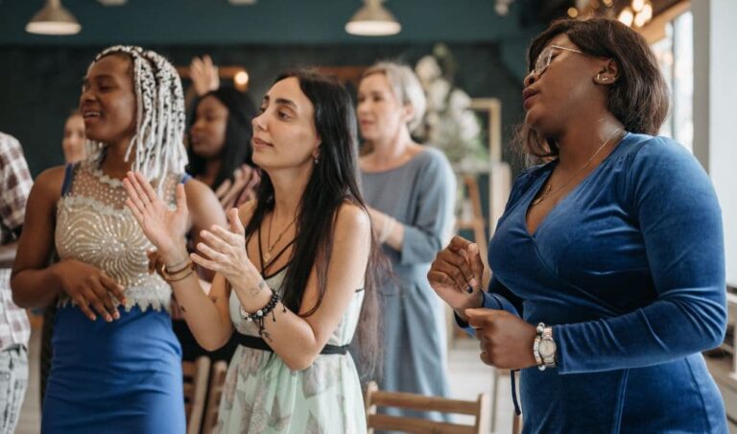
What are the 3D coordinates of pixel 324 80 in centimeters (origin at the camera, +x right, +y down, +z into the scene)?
(-10, -32, 229)

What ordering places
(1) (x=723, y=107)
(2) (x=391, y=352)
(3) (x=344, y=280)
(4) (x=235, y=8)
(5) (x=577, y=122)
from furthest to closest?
1. (4) (x=235, y=8)
2. (2) (x=391, y=352)
3. (1) (x=723, y=107)
4. (3) (x=344, y=280)
5. (5) (x=577, y=122)

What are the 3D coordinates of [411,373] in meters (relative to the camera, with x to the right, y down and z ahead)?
(0.15, 0.56, 3.50)

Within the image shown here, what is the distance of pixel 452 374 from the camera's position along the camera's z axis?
741 centimetres

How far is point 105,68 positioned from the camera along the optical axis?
8.07 ft

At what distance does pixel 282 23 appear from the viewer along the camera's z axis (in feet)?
33.7

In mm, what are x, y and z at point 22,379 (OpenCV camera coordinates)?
(-958, 450, 2697)

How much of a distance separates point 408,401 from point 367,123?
1.52 m

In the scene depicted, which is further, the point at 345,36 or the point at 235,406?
the point at 345,36

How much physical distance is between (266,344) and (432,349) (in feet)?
5.07

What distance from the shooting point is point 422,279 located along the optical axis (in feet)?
11.7

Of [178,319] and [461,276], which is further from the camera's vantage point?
[178,319]

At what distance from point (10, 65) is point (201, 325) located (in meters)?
9.14

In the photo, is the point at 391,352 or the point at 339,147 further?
the point at 391,352

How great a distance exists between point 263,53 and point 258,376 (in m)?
8.58

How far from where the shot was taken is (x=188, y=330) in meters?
3.39

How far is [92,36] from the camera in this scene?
10250 mm

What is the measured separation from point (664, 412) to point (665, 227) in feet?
0.93

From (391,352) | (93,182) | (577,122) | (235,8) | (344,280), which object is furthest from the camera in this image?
(235,8)

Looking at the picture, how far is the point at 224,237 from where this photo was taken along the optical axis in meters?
1.81

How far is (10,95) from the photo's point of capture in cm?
1042

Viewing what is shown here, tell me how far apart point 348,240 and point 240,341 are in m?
0.33

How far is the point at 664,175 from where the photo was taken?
138cm
